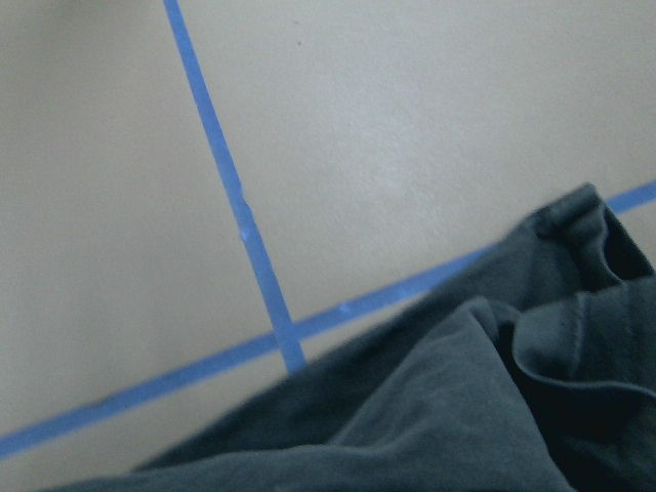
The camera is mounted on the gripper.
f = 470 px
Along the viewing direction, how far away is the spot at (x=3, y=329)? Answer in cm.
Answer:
I'd estimate 25cm.
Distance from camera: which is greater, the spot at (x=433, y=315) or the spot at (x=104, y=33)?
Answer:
The spot at (x=104, y=33) is further.
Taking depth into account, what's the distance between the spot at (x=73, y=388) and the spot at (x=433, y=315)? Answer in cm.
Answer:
I'd say 18cm.
